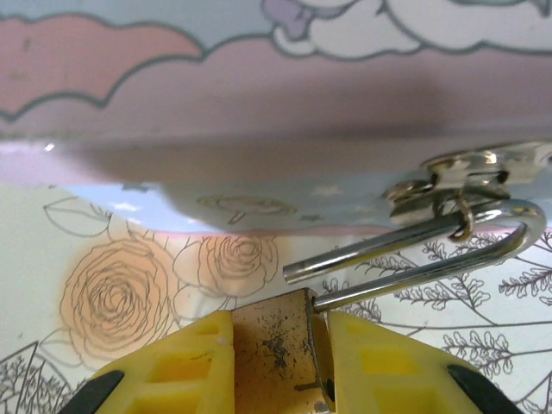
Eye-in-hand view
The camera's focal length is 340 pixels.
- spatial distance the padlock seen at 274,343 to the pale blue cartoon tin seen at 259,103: 0.064 metres
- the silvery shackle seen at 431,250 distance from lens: 0.105 metres
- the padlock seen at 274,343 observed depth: 0.083 metres
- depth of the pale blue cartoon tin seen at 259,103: 0.038 metres
